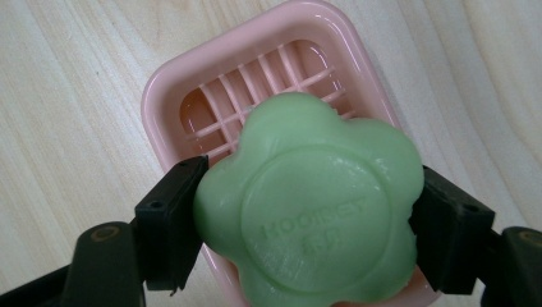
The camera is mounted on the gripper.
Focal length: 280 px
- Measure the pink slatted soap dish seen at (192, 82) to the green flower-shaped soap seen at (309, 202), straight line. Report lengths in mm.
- Approx. 67 millimeters.
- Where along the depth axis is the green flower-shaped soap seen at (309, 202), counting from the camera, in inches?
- Approx. 2.5 inches.
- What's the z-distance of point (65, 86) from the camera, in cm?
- Approx. 13.8 centimeters.
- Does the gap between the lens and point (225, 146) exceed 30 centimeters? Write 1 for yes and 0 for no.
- 0
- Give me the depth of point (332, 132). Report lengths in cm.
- Approx. 6.5 centimeters.
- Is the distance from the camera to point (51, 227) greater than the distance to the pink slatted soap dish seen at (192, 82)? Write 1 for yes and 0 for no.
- 1
